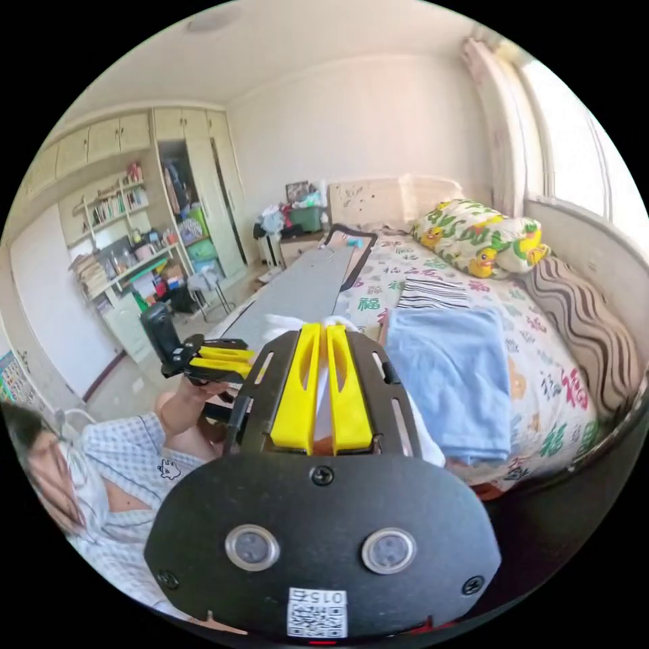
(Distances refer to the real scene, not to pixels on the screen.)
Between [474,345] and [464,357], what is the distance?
5.3 cm

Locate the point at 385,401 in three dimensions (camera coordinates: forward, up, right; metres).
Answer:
(0.070, -0.029, 0.025)

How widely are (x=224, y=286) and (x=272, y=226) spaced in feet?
4.238

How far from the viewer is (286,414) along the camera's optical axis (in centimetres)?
6.7

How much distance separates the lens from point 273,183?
2.543m

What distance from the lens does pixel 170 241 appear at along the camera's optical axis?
1962mm

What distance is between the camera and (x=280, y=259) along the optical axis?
2.716 meters

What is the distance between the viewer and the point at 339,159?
2.044m

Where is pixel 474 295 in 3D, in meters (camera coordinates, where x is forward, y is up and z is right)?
(0.821, 0.177, 0.818)

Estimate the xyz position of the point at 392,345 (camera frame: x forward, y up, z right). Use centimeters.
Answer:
(39.6, -3.7, 15.2)

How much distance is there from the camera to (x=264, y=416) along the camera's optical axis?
65 mm

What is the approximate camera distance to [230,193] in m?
2.523

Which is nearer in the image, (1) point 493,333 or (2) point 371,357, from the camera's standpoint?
(2) point 371,357

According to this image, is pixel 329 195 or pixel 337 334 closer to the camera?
pixel 337 334

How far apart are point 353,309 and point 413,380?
612 mm

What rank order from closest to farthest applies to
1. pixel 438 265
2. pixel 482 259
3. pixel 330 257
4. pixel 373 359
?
pixel 373 359 < pixel 482 259 < pixel 438 265 < pixel 330 257

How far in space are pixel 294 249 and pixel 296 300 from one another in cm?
170.0

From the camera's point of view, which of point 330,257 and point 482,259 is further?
point 330,257

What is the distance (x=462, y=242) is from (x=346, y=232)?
1.317 metres

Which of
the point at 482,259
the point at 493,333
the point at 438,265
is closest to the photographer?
the point at 493,333

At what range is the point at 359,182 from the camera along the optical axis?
214.5 centimetres

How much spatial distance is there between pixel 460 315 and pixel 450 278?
30.44 inches

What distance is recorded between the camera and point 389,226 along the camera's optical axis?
2048mm
